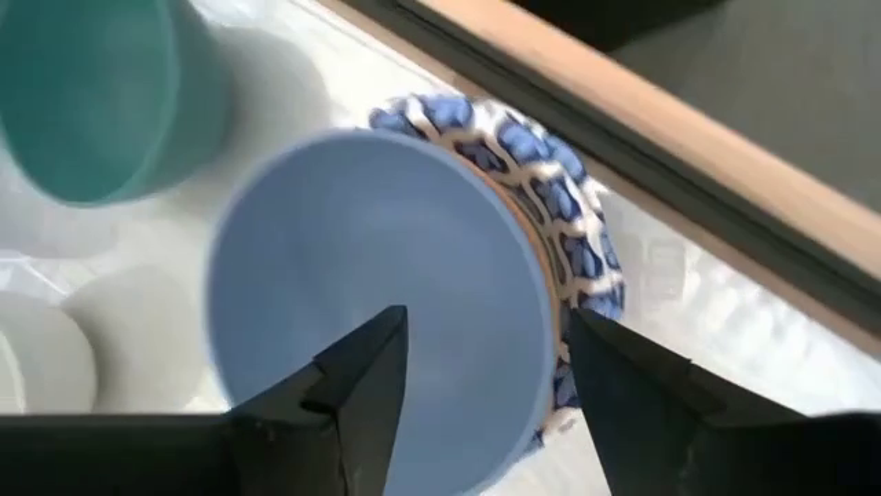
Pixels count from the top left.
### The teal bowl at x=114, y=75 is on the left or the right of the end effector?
left

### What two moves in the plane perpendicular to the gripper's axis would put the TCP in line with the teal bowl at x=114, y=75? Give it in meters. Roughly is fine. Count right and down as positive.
[-0.26, -0.06]

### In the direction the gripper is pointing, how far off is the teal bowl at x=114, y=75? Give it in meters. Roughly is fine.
0.25

